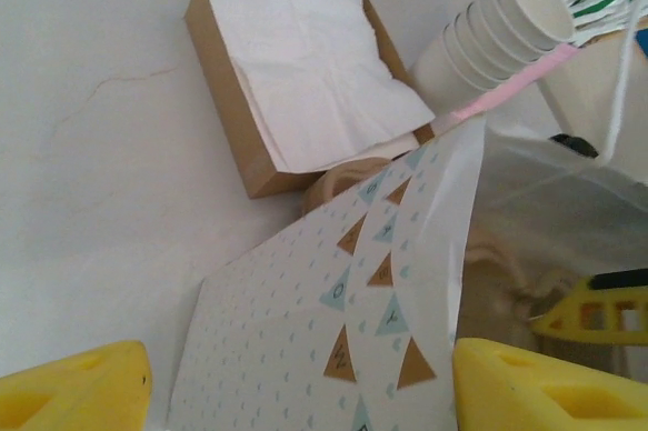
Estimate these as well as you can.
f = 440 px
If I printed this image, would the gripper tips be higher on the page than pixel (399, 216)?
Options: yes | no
no

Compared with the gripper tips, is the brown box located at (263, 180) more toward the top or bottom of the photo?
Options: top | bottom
top

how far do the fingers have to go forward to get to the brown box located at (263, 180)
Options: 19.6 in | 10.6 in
10.6 in

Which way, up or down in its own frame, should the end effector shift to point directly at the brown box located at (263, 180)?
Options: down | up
down

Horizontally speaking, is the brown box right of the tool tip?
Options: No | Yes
No

